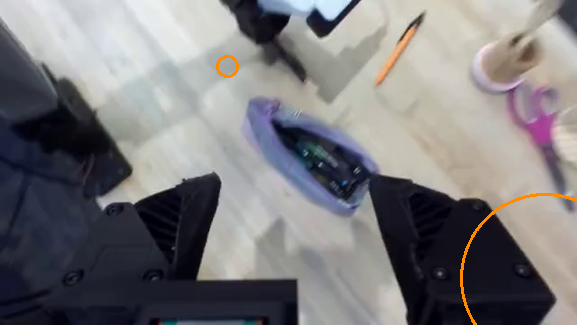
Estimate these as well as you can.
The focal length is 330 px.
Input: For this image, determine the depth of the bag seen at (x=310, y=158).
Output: Roughly 49 cm
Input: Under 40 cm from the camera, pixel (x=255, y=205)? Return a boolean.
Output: False
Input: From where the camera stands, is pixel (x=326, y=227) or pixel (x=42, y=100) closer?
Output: Pixel (x=42, y=100)
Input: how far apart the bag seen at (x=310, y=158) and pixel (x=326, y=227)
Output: Roughly 11 cm
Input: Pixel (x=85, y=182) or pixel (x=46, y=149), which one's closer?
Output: Pixel (x=46, y=149)
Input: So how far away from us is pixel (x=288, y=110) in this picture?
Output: Roughly 53 cm
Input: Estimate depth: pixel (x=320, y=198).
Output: Roughly 48 cm
